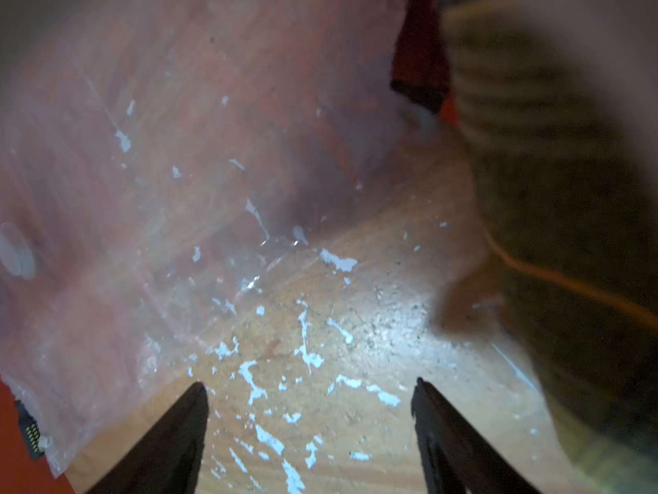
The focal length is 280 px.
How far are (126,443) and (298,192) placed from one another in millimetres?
352

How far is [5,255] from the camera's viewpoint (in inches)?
11.45

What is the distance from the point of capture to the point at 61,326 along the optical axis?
0.278 m

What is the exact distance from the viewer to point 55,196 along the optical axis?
8.25 inches

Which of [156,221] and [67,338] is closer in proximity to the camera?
[156,221]

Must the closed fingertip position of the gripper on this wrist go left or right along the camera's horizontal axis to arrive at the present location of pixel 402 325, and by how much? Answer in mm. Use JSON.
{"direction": "right", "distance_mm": 36}

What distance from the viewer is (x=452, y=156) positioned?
95mm

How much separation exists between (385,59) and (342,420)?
0.157 meters

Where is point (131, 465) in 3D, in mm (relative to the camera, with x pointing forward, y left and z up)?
(61, 45, -46)

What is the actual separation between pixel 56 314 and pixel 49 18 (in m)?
0.258

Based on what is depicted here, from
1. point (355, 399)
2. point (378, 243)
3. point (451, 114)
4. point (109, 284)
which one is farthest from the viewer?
point (109, 284)

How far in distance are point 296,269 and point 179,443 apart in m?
0.077

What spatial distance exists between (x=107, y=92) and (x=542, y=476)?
0.274m

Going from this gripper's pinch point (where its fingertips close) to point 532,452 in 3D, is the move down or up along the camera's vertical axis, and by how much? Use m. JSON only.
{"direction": "down", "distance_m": 0.025}

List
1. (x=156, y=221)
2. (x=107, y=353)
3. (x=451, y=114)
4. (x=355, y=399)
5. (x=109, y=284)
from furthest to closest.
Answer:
(x=107, y=353)
(x=109, y=284)
(x=156, y=221)
(x=355, y=399)
(x=451, y=114)

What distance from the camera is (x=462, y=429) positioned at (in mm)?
74

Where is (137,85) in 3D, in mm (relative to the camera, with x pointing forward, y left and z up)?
(142, 103, 81)

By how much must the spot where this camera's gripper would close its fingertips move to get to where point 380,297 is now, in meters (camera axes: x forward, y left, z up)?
(0.025, -0.027, 0.030)

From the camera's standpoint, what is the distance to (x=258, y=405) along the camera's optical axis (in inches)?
6.98

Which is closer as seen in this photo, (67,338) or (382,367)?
(382,367)

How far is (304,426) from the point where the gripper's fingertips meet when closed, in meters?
0.086

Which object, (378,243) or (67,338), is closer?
(378,243)

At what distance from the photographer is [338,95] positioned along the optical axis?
0.338ft

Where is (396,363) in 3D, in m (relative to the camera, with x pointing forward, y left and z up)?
(0.127, -0.030, -0.049)

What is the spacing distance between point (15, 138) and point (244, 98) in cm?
23.9

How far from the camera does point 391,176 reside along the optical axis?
10.4cm

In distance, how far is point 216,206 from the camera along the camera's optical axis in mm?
143
